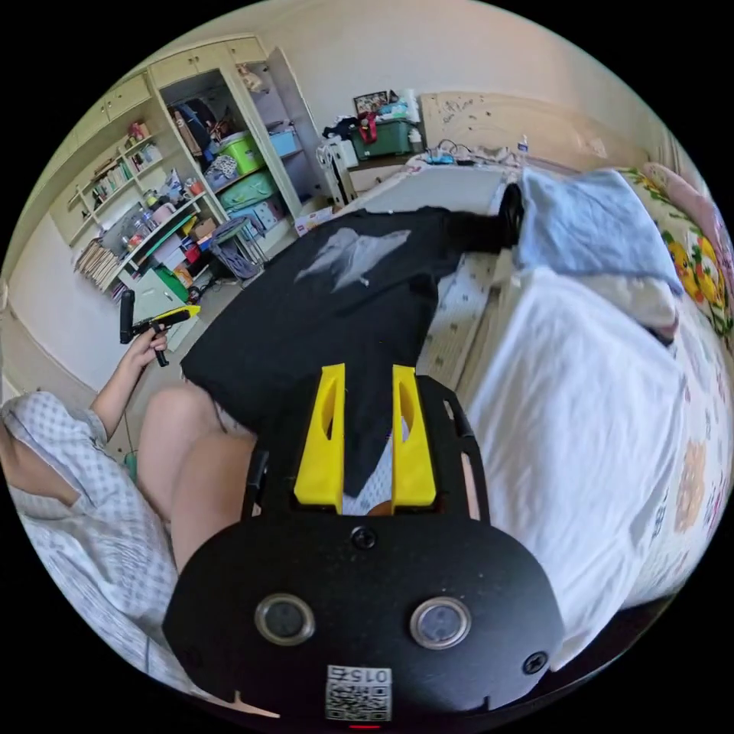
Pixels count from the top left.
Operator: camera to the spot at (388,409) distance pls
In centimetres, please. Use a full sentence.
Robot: The spot at (388,409) lies at roughly 38.7 centimetres from the camera.
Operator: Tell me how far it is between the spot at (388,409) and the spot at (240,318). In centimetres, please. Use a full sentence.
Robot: The distance separating the spot at (388,409) and the spot at (240,318) is roughly 60.7 centimetres.
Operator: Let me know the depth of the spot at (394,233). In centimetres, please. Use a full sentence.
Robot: The distance from the camera to the spot at (394,233) is 70.1 centimetres.
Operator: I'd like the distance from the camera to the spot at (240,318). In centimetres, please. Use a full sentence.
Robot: The spot at (240,318) sits 65.9 centimetres from the camera.
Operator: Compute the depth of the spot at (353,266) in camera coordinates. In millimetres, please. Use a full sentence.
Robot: The spot at (353,266) is at a depth of 645 millimetres.
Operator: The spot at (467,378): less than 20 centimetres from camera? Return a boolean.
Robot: False
